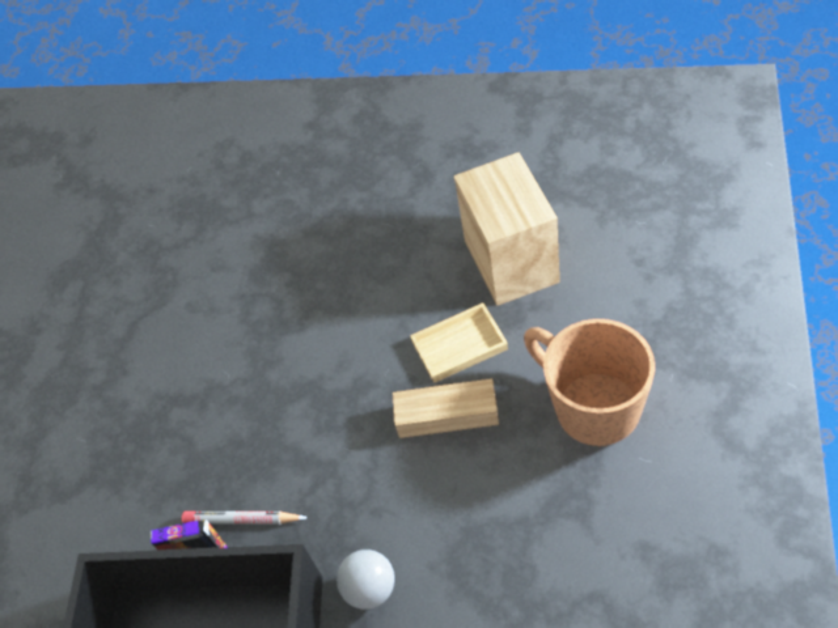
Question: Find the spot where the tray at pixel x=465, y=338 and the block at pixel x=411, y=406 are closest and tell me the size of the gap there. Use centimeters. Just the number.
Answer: 1.7

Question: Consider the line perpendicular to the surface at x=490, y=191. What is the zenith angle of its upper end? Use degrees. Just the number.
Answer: 0

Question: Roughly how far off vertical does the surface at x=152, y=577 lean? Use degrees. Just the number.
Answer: 0

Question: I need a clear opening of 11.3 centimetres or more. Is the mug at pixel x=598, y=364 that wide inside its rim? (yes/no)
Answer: No

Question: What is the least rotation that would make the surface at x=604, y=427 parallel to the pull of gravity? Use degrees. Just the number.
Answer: 7

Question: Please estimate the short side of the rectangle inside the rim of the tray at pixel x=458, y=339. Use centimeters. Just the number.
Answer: 4.2

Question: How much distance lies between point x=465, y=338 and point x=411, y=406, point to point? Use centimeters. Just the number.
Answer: 8.8

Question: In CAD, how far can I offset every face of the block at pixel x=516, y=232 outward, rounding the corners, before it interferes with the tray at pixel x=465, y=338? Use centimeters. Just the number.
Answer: 1.2

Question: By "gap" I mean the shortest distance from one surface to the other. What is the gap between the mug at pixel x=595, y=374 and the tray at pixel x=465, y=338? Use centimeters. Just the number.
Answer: 2.9

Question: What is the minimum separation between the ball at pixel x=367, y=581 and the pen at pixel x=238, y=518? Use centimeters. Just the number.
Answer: 5.8

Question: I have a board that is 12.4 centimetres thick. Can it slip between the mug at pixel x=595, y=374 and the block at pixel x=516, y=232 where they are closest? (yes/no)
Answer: No

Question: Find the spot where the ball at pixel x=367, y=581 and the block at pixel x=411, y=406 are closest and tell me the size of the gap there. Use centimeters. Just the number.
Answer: 10.6

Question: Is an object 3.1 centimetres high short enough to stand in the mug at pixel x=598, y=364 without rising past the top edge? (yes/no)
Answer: Yes

